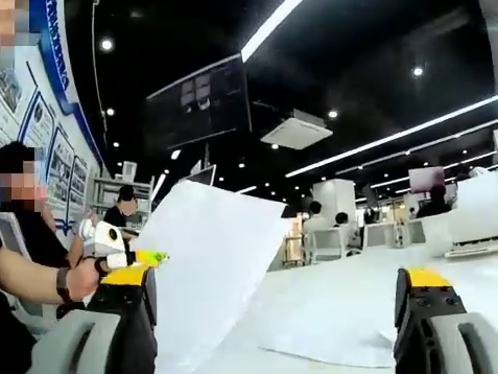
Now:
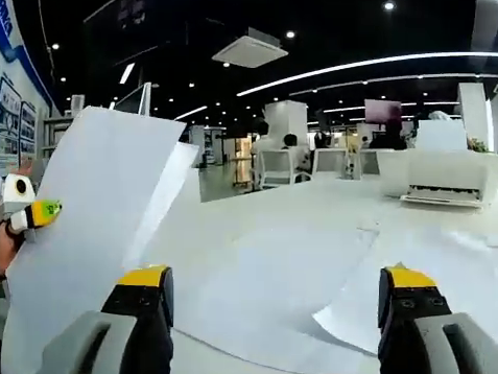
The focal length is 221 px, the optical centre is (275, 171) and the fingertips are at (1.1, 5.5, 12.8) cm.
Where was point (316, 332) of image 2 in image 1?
[380, 342]
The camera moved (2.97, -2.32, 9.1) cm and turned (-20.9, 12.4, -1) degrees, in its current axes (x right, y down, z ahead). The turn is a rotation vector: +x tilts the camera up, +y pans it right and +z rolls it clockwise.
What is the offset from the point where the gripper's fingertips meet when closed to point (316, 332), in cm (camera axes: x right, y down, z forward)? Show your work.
In image 1: (380, 342)
Lens distortion: too large to triangulate
Depth by eye ≈ 14.6 cm
Right of the camera ≈ 3.5 cm
Down from the camera ≈ 13.5 cm
From the fingertips = (right, down, depth) - fingertips = (3.5, 13.5, 14.6) - (1.1, 5.5, 12.8) = (2.4, 8.0, 1.8) cm
Between the fingers? no
